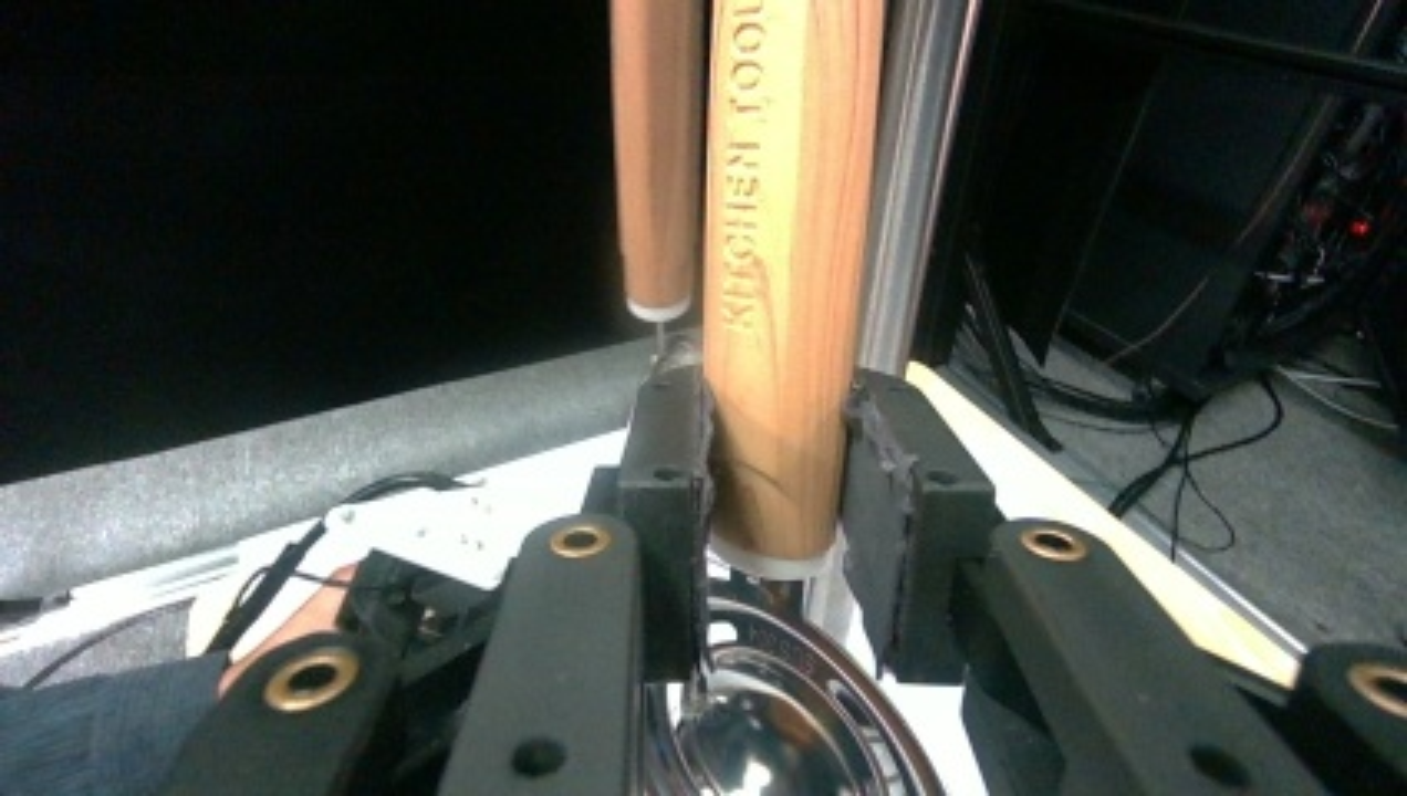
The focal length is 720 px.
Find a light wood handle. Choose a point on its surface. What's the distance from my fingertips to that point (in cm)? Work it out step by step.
Where the fingertips would meet: pixel (759, 439), depth ≈ 11.2 cm
Light wood handle: pixel (794, 97), depth ≈ 8.5 cm
Forward = object depth - fingertip depth = 8.5 - 11.2 = -2.7 cm
Right of the fingertips ≈ 0.2 cm
Down from the fingertips ≈ -4.2 cm
Total distance = √(forward² + right² + down²) = √((-2.7)² + 0.2² + (-4.2)²) = 5.0 cm
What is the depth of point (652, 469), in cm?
7.8
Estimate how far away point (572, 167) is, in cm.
125.7
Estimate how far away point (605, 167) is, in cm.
128.8
